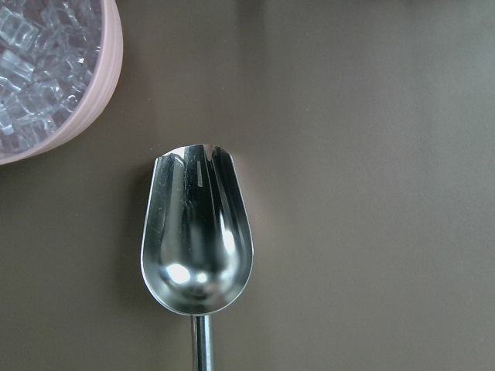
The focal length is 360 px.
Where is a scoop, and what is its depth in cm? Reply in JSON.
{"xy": [196, 251], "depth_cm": 32.0}
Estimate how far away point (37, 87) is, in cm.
29.1
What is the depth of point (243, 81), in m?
0.335
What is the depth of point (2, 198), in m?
0.361
